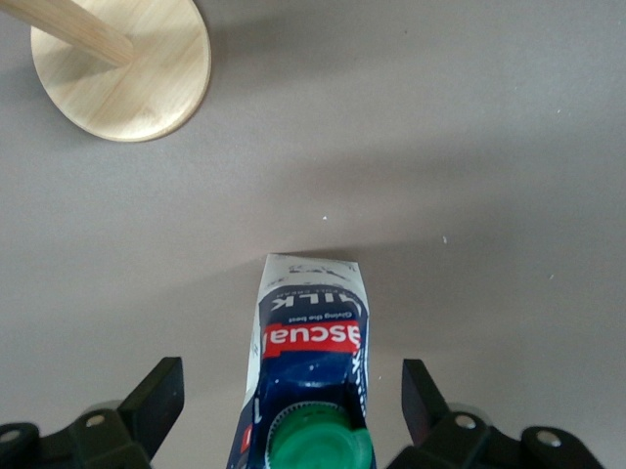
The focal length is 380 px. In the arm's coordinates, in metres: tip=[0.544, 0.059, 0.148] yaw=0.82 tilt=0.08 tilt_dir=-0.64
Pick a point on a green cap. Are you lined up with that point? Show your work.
Green cap: pixel (314, 439)
Spot straight below the gripper: (292, 381)
Offset right in the image ≈ 0.009 m
Offset up in the image ≈ 0.005 m (measured in the arm's xy plane; from this camera angle, the point appears below the landing spot)
Image right, in the arm's axes = (cos(yaw), sin(yaw)) = (cos(0.82), sin(0.82)) = (0.682, 0.731)
Image up, in the arm's axes = (-sin(yaw), cos(yaw)) = (-0.731, 0.682)
Move = offset right · image right + offset up · image up = 0.009 · (0.682, 0.731) + 0.005 · (-0.731, 0.682) = (0.002, 0.010) m
Target = tip + move = (0.544, 0.059) + (0.002, 0.010) = (0.546, 0.069) m
Length of the move = √(0.002² + 0.010²) = 0.010 m
Lined up (within 0.02 m)? 0.010 < 0.02, so yes
